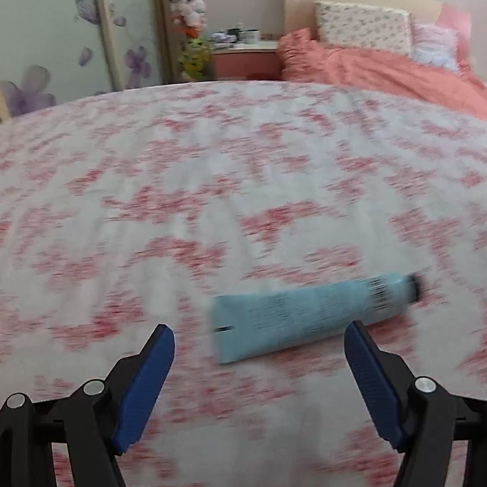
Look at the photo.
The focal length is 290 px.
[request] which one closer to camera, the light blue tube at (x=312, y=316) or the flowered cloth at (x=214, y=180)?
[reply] light blue tube
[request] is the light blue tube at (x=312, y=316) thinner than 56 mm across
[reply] Yes
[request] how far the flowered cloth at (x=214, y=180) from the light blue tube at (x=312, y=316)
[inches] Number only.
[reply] 5.6
